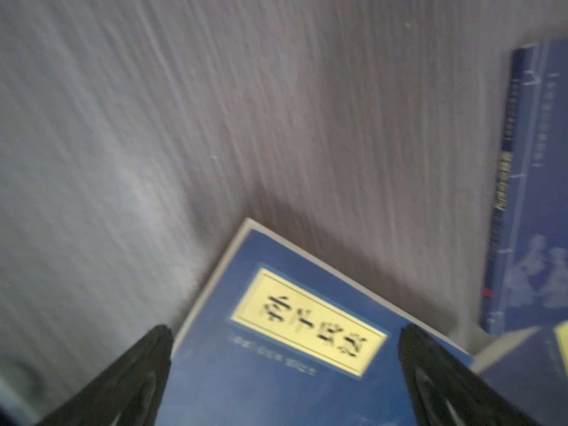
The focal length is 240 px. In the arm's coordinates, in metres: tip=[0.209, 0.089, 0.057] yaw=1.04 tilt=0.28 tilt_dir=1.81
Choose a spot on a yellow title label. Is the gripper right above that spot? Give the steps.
Yellow title label: pixel (278, 309)
Spot straight below the gripper: (268, 292)
Gap right in the image ≈ 0.005 m
Gap up in the image ≈ -0.011 m
Image right, in the arm's axes = (cos(yaw), sin(yaw)) = (cos(1.04), sin(1.04)) = (0.506, 0.862)
Image up, in the arm's axes = (-sin(yaw), cos(yaw)) = (-0.862, 0.506)
Move = gap right × image right + gap up × image up = 0.005 × (0.506, 0.862) + (-0.011) × (-0.862, 0.506) = (0.012, -0.001) m
Goal = tip + move = (0.209, 0.089) + (0.012, -0.001) = (0.221, 0.088) m
Length of the move = √(0.012² + (-0.001)²) = 0.012 m
Lined up (within 0.02 m)? 0.012 < 0.02, so yes
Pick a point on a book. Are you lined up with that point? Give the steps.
Book: pixel (550, 268)
Spot straight below the gripper: (268, 292)
Gap right in the image ≈ 0.201 m
Gap up in the image ≈ -0.013 m (measured in the arm's xy plane; from this camera angle, the point appears above the landing spot)
Image right, in the arm's axes = (cos(yaw), sin(yaw)) = (cos(1.04), sin(1.04)) = (0.506, 0.862)
Image up, in the arm's axes = (-sin(yaw), cos(yaw)) = (-0.862, 0.506)
Move = gap right × image right + gap up × image up = 0.201 × (0.506, 0.862) + (-0.013) × (-0.862, 0.506) = (0.113, 0.167) m
Goal = tip + move = (0.209, 0.089) + (0.113, 0.167) = (0.322, 0.256) m
Length of the move = √(0.113² + 0.167²) = 0.202 m
Lined up (within 0.02 m)? 0.202 ≥ 0.02, so no
